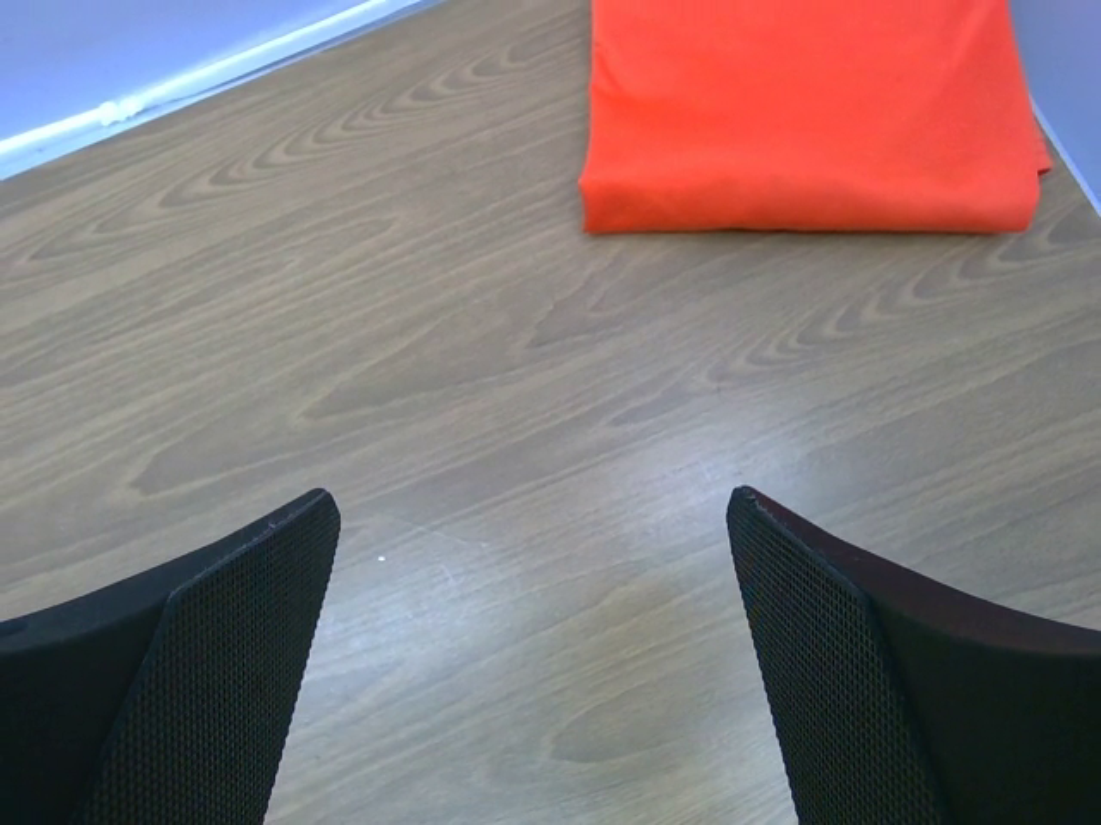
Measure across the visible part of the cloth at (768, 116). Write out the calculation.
True size ≈ 22.7 cm
Edges: (592, 116), (1031, 116)
Size in the image = 1031 - 592 = 439 px
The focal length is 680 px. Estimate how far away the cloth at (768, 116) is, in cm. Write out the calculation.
Depth = focal length · true size / size in the image = 680 · 22.7 / 439 = 35.2 cm
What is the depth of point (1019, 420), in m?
0.336
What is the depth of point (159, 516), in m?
0.376
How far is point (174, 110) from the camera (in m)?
0.439
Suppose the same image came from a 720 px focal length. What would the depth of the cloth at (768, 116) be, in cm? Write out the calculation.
Depth = focal length · true size / size in the image = 720 · 22.7 / 439 = 37.2 cm
